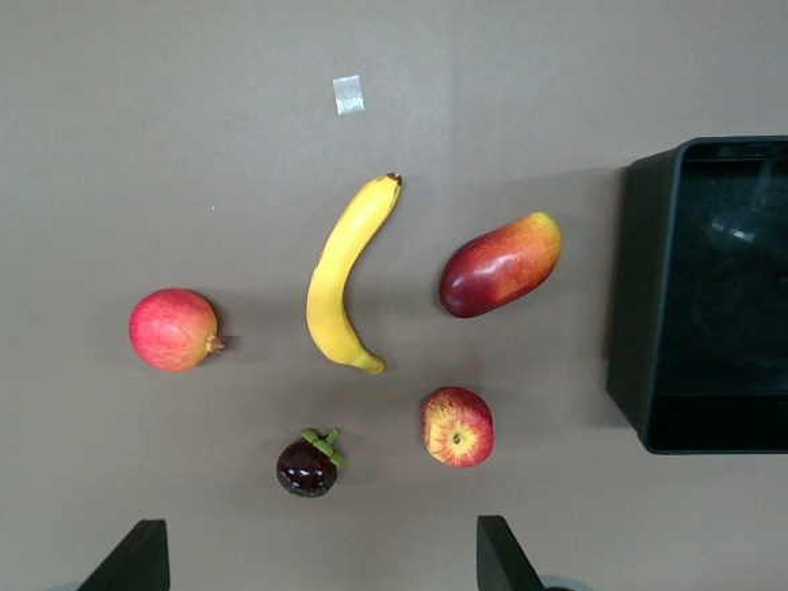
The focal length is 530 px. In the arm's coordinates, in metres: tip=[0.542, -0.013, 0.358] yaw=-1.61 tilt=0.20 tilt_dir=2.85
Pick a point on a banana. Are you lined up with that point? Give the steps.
Banana: pixel (344, 275)
Going straight down, the gripper lands at: (366, 292)
Offset right in the image ≈ -0.018 m
Offset up in the image ≈ 0.022 m
Image right, in the arm's axes = (cos(yaw), sin(yaw)) = (cos(-1.61), sin(-1.61)) = (-0.039, -0.999)
Image up, in the arm's axes = (-sin(yaw), cos(yaw)) = (0.999, -0.039)
Move = offset right * image right + offset up * image up = -0.018 * (-0.039, -0.999) + 0.022 * (0.999, -0.039) = (0.023, 0.017) m
Target = tip + move = (0.542, -0.013) + (0.023, 0.017) = (0.565, 0.004) m
Distance to move = sqrt(0.023^2 + 0.017^2) = 0.029 m
Lined up (within 0.02 m)? 0.029 >= 0.02, so no
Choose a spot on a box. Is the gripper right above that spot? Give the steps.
Box: pixel (639, 285)
Going straight down, the gripper lands at: (366, 292)
Offset right in the image ≈ 0.234 m
Offset up in the image ≈ 0.017 m
Image right, in the arm's axes = (cos(yaw), sin(yaw)) = (cos(-1.61), sin(-1.61)) = (-0.039, -0.999)
Image up, in the arm's axes = (-sin(yaw), cos(yaw)) = (0.999, -0.039)
Move = offset right * image right + offset up * image up = 0.234 * (-0.039, -0.999) + 0.017 * (0.999, -0.039) = (0.008, -0.234) m
Target = tip + move = (0.542, -0.013) + (0.008, -0.234) = (0.550, -0.247) m
Distance to move = sqrt(0.008^2 + (-0.234)^2) = 0.234 m
Lined up (within 0.02 m)? 0.234 >= 0.02, so no
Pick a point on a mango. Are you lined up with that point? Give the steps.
Mango: pixel (500, 265)
Going straight down, the gripper lands at: (366, 292)
Offset right in the image ≈ 0.117 m
Offset up in the image ≈ 0.035 m
Image right, in the arm's axes = (cos(yaw), sin(yaw)) = (cos(-1.61), sin(-1.61)) = (-0.039, -0.999)
Image up, in the arm's axes = (-sin(yaw), cos(yaw)) = (0.999, -0.039)
Move = offset right * image right + offset up * image up = 0.117 * (-0.039, -0.999) + 0.035 * (0.999, -0.039) = (0.030, -0.118) m
Target = tip + move = (0.542, -0.013) + (0.030, -0.118) = (0.572, -0.131) m
Distance to move = sqrt(0.030^2 + (-0.118)^2) = 0.122 m
Lined up (within 0.02 m)? 0.122 >= 0.02, so no
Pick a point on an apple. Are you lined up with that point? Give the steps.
Apple: pixel (459, 427)
Going straight down, the gripper lands at: (366, 292)
Offset right in the image ≈ 0.087 m
Offset up in the image ≈ -0.115 m
Image right, in the arm's axes = (cos(yaw), sin(yaw)) = (cos(-1.61), sin(-1.61)) = (-0.039, -0.999)
Image up, in the arm's axes = (-sin(yaw), cos(yaw)) = (0.999, -0.039)
Move = offset right * image right + offset up * image up = 0.087 * (-0.039, -0.999) + (-0.115) * (0.999, -0.039) = (-0.118, -0.082) m
Target = tip + move = (0.542, -0.013) + (-0.118, -0.082) = (0.424, -0.095) m
Distance to move = sqrt((-0.118)^2 + (-0.082)^2) = 0.144 m
Lined up (within 0.02 m)? 0.144 >= 0.02, so no
